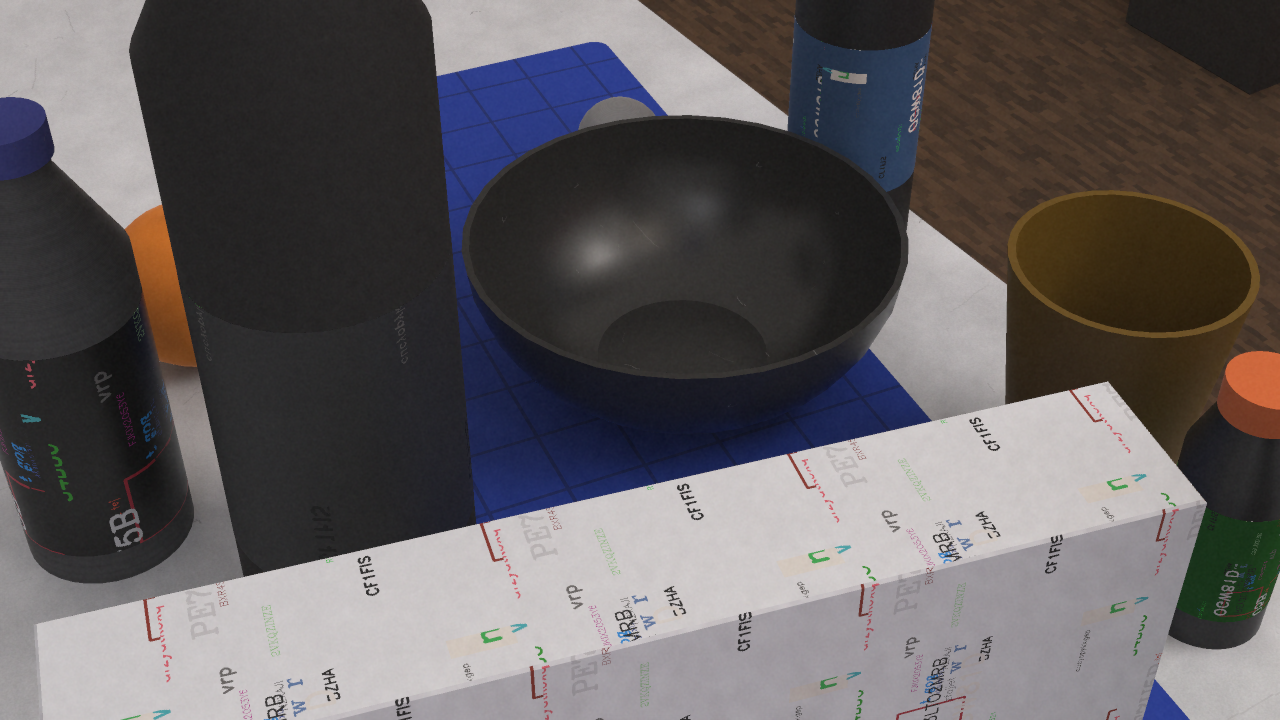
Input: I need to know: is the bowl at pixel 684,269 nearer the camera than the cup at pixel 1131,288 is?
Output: no
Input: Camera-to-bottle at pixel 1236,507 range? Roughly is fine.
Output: about 58cm
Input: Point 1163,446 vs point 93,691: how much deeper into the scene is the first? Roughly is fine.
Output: about 26cm
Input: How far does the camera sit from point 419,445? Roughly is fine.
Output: about 57cm
